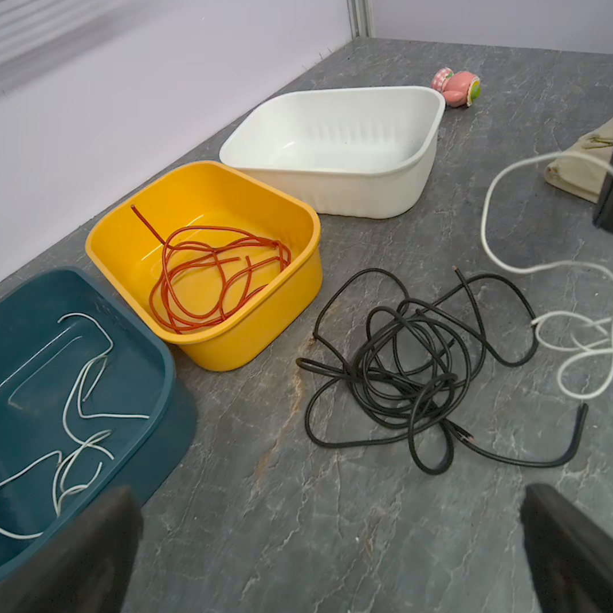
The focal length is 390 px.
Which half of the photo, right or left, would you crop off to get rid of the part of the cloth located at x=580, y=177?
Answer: right
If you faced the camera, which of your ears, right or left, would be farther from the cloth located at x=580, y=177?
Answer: right
